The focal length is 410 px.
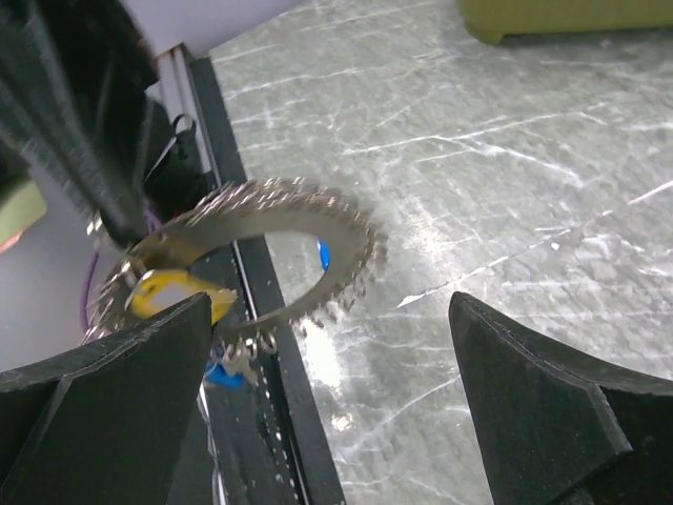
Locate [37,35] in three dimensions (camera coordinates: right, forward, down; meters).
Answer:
(-0.098, 0.131, -0.069)

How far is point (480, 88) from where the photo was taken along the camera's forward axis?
470 millimetres

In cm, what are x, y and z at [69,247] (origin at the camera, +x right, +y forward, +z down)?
(-35.4, 52.8, -0.3)

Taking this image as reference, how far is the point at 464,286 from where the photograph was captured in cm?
37.8

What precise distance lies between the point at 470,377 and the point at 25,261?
61.6cm

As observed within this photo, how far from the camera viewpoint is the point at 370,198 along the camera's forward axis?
44.5 centimetres

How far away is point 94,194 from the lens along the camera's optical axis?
0.477 ft

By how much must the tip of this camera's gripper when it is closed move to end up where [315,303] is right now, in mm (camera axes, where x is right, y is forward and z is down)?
(-7, 38, 6)

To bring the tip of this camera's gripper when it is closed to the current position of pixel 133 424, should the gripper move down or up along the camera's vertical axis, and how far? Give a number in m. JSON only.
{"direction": "down", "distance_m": 0.022}

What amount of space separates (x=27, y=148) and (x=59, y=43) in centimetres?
4.9

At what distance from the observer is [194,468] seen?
36.7 cm

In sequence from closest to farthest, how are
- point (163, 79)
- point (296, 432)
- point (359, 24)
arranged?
point (296, 432)
point (359, 24)
point (163, 79)

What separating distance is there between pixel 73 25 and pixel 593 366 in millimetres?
201

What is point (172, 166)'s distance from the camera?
46.3 centimetres

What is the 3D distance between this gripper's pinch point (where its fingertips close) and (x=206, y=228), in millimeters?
55

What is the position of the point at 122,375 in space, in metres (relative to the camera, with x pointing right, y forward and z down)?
(-0.049, 0.090, 0.027)

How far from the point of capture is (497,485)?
10.5cm

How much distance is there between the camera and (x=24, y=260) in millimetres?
540

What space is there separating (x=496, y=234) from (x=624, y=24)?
0.267 metres

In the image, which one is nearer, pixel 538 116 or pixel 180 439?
pixel 180 439

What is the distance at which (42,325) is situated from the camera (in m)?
0.484

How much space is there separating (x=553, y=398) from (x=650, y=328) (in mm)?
324

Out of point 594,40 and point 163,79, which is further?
point 163,79

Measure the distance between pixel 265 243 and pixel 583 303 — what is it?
0.314m

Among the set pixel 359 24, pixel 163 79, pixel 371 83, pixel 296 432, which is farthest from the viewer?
pixel 163 79

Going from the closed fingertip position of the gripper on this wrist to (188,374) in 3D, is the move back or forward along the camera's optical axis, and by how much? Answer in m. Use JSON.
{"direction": "back", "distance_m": 0.023}

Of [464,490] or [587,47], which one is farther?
[587,47]
